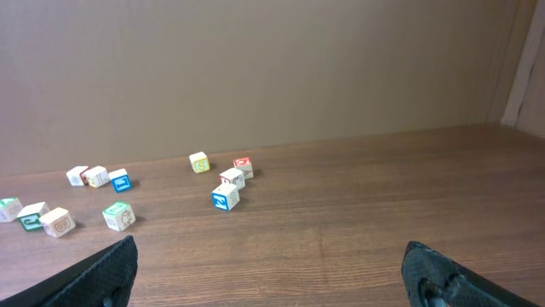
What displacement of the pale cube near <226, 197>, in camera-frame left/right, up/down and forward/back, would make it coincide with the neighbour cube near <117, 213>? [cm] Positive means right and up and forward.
(-15.9, -2.2, -1.9)
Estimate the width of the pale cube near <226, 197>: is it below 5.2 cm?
yes
